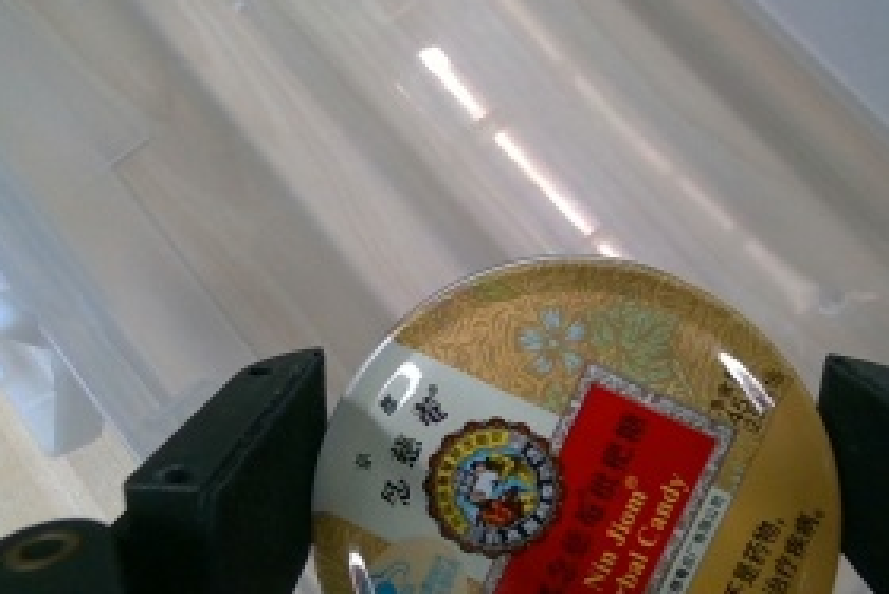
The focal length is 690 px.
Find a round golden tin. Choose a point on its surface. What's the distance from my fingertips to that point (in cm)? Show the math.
Where the fingertips would meet: pixel (555, 379), depth ≈ 11.2 cm
Round golden tin: pixel (579, 522), depth ≈ 7.6 cm
Ahead = object depth - fingertip depth = 7.6 - 11.2 = -3.6 cm
Right of the fingertips ≈ 0.0 cm
Down from the fingertips ≈ 1.4 cm
Total distance = sqrt(ahead^2 + right^2 + down^2) = sqrt((-3.6)^2 + 0.0^2 + 1.4^2) = 3.9 cm
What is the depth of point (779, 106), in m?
0.229
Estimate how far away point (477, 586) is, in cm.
7.7
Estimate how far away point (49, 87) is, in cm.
23.5
